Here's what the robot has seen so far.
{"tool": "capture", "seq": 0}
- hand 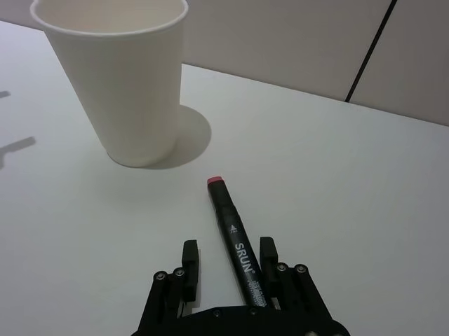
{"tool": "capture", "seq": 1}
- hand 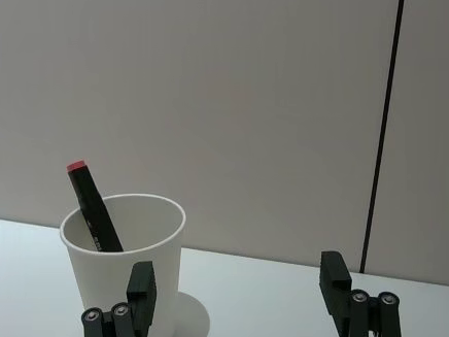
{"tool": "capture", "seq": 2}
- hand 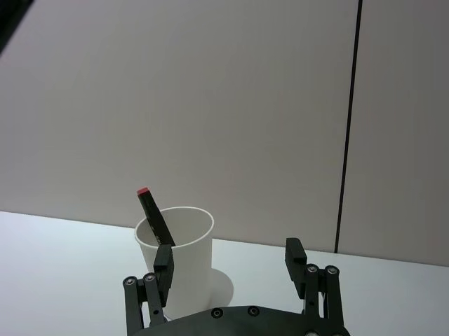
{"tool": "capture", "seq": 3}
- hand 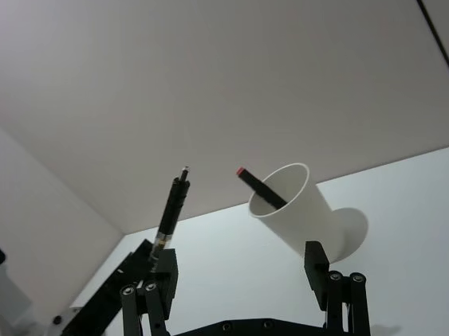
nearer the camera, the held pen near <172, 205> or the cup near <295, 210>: The held pen.
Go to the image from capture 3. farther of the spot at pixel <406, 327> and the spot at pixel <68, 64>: The spot at pixel <68, 64>.
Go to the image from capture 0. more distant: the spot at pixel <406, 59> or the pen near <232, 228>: The spot at pixel <406, 59>.
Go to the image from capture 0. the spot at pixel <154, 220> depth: 20.3 cm.
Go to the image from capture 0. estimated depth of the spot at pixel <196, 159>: 24.2 cm.
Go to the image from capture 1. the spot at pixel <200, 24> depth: 36.5 cm.
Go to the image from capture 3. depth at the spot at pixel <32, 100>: 69.5 cm.
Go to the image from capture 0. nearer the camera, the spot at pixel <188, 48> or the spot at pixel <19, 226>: The spot at pixel <19, 226>.
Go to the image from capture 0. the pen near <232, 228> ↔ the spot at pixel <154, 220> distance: 6.1 cm.
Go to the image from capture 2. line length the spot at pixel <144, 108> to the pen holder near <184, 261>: 24.7 cm.
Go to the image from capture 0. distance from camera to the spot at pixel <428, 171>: 24.8 cm.
